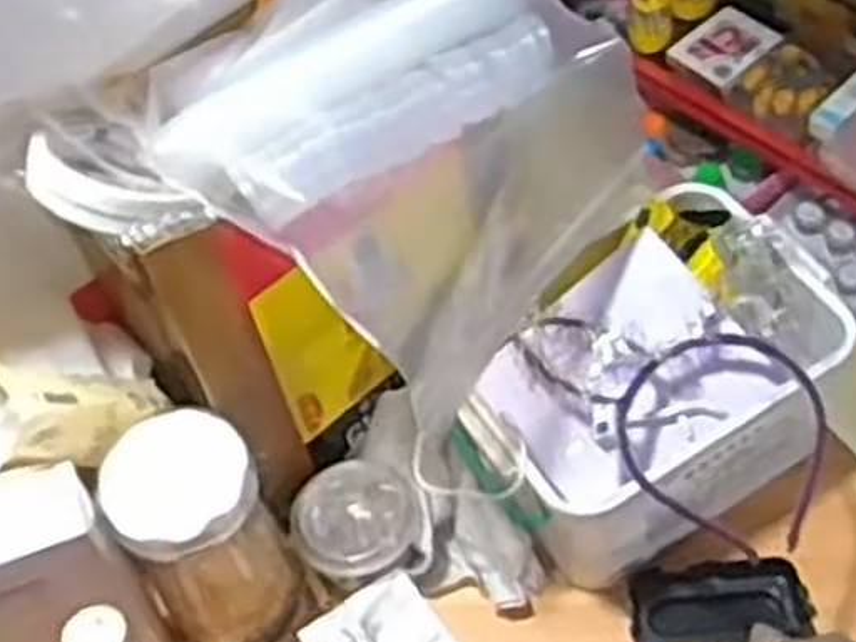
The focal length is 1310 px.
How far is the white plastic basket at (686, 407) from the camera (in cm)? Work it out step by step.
Edge pixels: (522, 525), (809, 256)
Actual size ≈ 25.7 cm
Size in the image = √((809 - 522)² + (525 - 256)²) = 393 px
Depth = focal length × actual size / size in the image = 1310 × 25.7 / 393 = 85.7 cm
